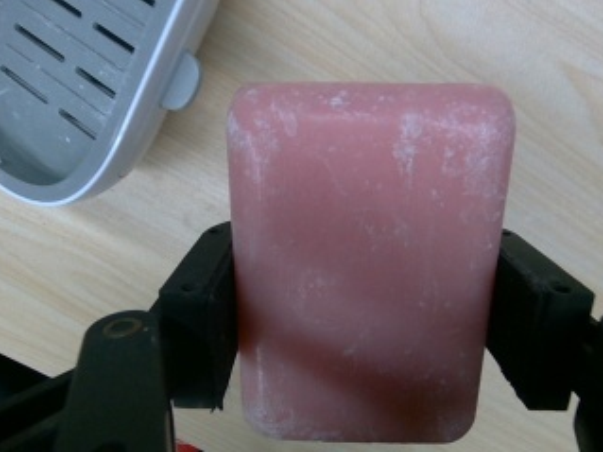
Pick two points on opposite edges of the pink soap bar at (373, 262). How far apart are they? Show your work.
True size: about 4.8 cm
Edges: (235, 262), (494, 262)
Size in the image = 494 - 235 = 259 px
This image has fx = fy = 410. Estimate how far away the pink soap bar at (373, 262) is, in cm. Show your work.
Distance from the camera = focal length * true size / size in the image = 410 * 4.8 / 259 = 7.6 cm
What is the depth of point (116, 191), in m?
0.191
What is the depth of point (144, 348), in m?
0.062
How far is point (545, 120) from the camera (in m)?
0.173
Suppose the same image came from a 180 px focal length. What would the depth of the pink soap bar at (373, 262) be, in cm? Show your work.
Distance from the camera = focal length * true size / size in the image = 180 * 4.8 / 259 = 3.3 cm
